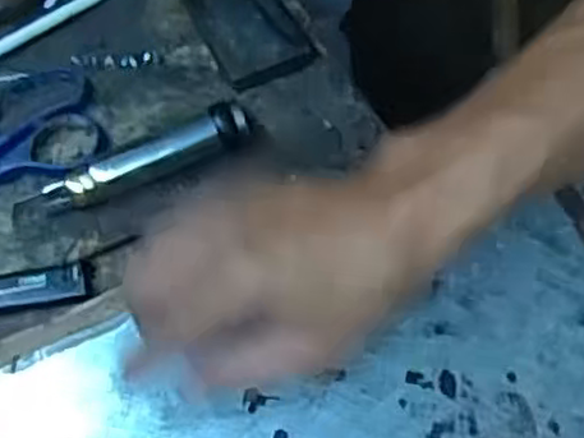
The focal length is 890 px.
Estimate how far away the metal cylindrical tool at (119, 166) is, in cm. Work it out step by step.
Opposite edges: (16, 223), (247, 112)
Real span across the line of sight ~ 14.4 cm
Span in the image = sqrt((247 - 16)**2 + (223 - 112)**2) = 256 px
Depth = focal length * real span / span in the image = 890 * 14.4 / 256 = 50.1 cm
